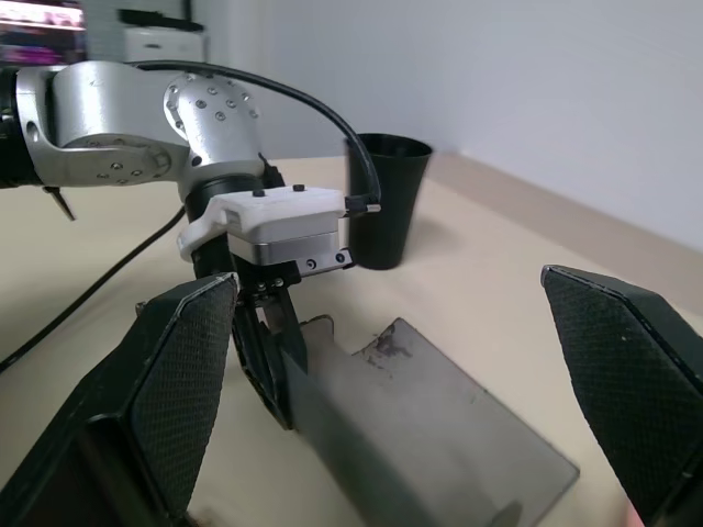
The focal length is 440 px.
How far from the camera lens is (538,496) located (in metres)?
0.221

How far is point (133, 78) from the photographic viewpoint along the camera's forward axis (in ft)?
0.746

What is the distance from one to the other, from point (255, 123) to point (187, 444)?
8.79 inches

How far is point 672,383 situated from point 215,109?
241 millimetres

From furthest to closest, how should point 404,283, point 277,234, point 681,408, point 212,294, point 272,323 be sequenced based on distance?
point 404,283, point 272,323, point 277,234, point 212,294, point 681,408

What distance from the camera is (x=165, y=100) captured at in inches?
9.18

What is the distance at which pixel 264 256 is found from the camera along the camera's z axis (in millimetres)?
191

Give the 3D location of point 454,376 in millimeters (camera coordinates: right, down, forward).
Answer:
(74, 78, 297)

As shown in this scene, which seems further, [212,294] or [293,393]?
[293,393]

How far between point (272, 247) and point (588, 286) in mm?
134

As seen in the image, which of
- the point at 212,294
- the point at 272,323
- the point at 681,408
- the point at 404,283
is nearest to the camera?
the point at 681,408

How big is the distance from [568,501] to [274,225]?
0.675 ft

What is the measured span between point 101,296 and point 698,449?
0.364 metres

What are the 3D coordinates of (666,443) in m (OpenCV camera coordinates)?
(0.047, 0.027, 0.063)

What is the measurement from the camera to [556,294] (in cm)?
9.6

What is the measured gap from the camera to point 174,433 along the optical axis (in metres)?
0.067

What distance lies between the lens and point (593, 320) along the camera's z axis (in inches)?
3.19

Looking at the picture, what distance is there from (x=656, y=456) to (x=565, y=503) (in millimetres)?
194

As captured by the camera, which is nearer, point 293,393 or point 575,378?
point 575,378

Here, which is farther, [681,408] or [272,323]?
[272,323]

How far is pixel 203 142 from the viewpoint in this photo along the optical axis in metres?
0.235

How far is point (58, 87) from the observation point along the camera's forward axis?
0.217 meters

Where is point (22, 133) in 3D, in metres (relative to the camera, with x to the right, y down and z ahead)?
(-0.158, -0.063, 0.209)
